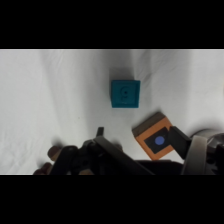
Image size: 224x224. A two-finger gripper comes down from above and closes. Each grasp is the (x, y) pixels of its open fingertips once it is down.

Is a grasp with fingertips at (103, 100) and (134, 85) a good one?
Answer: No

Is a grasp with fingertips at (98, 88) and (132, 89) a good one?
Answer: No

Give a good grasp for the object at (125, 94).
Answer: [[106, 93], [141, 93]]

